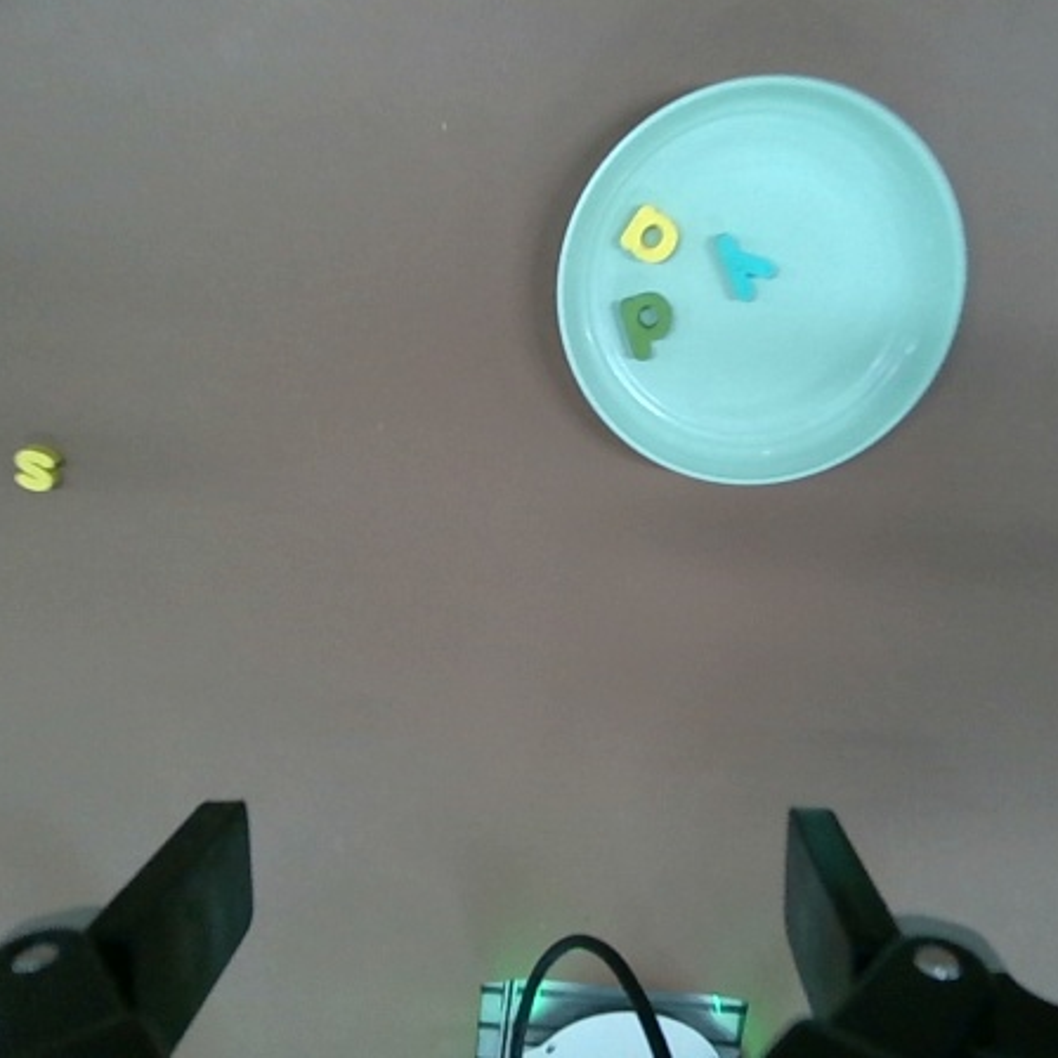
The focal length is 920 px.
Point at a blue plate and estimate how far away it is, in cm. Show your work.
Position in the image: (773, 367)
Edges: (558, 279), (964, 279)
Span in the image = 964 - 558 = 406 px
Physical span: about 19.8 cm
Distance = focal length * physical span / span in the image = 920 * 19.8 / 406 = 44.9 cm
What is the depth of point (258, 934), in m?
0.652
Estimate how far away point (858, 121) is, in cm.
42.2
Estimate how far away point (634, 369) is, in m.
0.479
